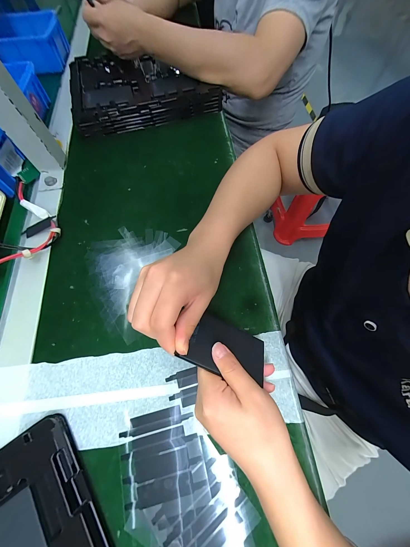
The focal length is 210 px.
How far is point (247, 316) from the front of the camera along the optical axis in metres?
0.266

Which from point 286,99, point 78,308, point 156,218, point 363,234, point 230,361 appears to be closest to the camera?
point 230,361

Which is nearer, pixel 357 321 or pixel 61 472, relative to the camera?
pixel 61 472

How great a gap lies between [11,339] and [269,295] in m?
0.323

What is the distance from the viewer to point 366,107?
8.33 inches

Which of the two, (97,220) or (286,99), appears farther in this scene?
(286,99)

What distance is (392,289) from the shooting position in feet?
0.633

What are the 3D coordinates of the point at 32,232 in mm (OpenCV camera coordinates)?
(-259, -61, 318)

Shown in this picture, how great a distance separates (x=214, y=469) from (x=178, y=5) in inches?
38.30

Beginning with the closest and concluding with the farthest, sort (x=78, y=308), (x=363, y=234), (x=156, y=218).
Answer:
(x=363, y=234) → (x=78, y=308) → (x=156, y=218)

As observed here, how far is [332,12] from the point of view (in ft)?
1.480

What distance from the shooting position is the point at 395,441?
0.635 feet

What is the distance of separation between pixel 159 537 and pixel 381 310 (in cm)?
29.5

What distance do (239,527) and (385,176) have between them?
13.64 inches

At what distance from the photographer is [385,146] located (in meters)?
0.191

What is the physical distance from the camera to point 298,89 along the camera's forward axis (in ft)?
1.865

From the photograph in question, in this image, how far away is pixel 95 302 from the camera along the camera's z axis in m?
0.278

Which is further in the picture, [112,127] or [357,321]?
[112,127]

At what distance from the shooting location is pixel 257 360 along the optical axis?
0.220m

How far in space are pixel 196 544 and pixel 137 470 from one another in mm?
77

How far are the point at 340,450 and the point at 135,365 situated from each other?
1.274ft

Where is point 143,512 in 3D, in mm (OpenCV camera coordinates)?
(-57, 223, 198)

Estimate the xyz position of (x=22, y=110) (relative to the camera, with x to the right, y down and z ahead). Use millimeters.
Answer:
(-241, -215, 281)
